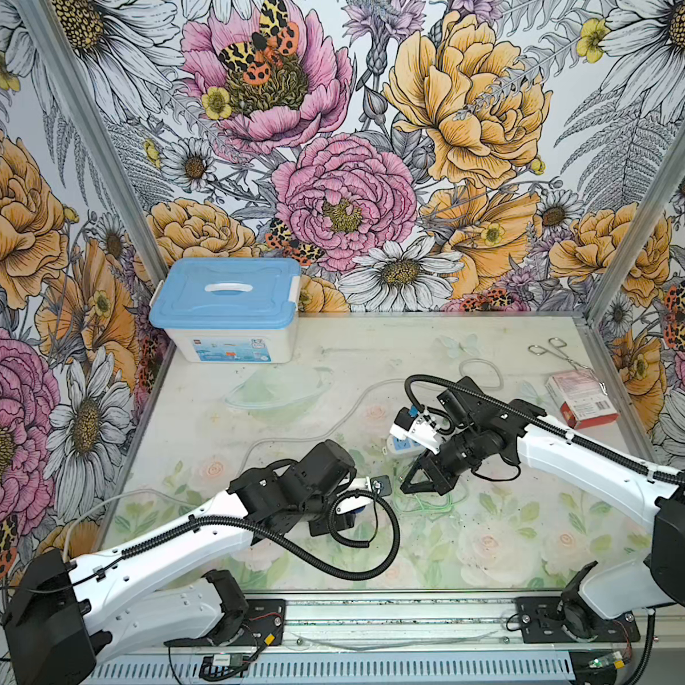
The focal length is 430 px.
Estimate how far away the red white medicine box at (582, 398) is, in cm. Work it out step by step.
Physical span ≈ 13.9 cm
Opposite edges: (568, 372), (595, 425)
Span in pixels = √((595 - 568)² + (425 - 372)²) = 59 px
Distance from the camera = focal length × physical span / span in pixels = 430 × 13.9 / 59 = 101.3 cm
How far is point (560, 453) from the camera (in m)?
0.54
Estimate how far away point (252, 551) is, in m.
0.83
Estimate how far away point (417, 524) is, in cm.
86.8
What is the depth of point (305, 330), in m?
1.20
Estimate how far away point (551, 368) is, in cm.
113.8
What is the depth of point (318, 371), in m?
1.12
